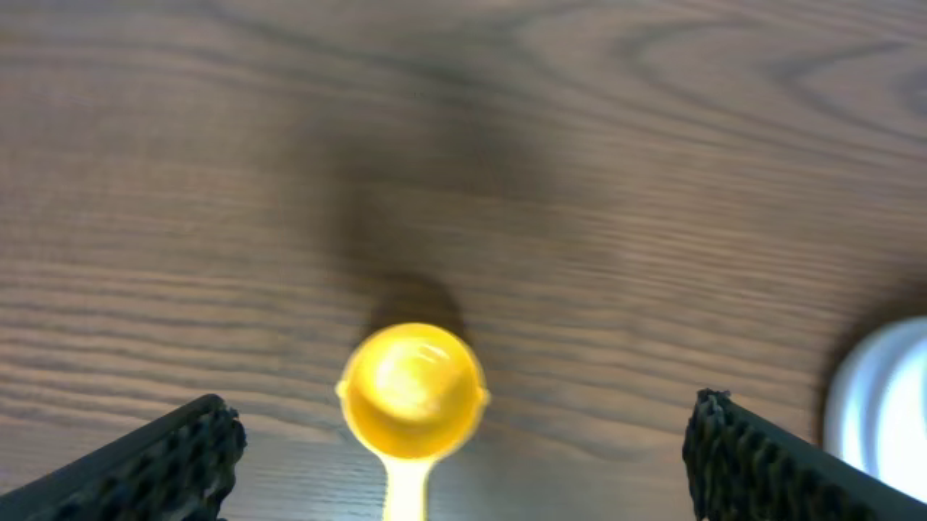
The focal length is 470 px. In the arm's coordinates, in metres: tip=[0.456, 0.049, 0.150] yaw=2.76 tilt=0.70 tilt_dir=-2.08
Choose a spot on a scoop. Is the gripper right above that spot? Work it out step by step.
Scoop: pixel (413, 395)
Spot straight below the gripper: (434, 394)
Gap right in the picture ≈ -0.010 m
Gap up in the picture ≈ -0.001 m
Picture right, in the arm's axes = (cos(yaw), sin(yaw)) = (cos(2.76), sin(2.76)) = (-0.928, 0.372)
Picture up, in the arm's axes = (-sin(yaw), cos(yaw)) = (-0.372, -0.928)
Move = gap right * picture right + gap up * picture up = -0.010 * (-0.928, 0.372) + (-0.001) * (-0.372, -0.928) = (0.010, -0.003) m
Goal = tip + move = (0.456, 0.049) + (0.010, -0.003) = (0.466, 0.046) m
Length of the move = sqrt(0.010^2 + (-0.003)^2) = 0.010 m
Lined up (within 0.02 m)? 0.010 < 0.02, so yes
